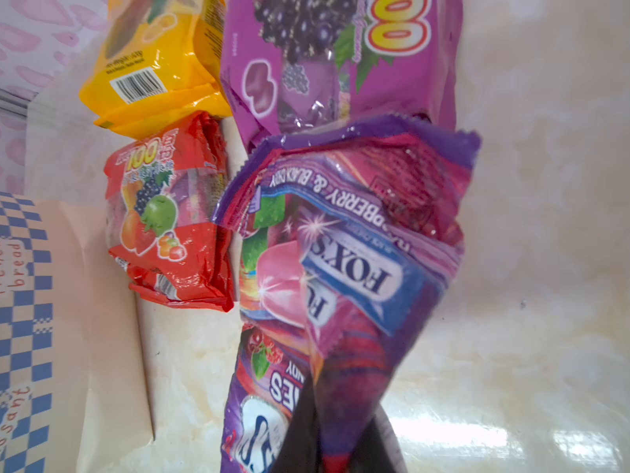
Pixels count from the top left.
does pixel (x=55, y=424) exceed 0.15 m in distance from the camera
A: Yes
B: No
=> A
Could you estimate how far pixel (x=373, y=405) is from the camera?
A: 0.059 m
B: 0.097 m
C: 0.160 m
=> A
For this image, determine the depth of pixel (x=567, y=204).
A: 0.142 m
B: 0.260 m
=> A
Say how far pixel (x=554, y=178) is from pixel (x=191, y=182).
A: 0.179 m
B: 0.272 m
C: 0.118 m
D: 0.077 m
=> B
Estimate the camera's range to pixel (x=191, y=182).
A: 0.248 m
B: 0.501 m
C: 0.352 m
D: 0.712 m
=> A
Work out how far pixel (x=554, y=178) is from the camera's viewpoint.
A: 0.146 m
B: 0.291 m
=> A
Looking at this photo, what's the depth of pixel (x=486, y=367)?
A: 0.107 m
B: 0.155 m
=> B
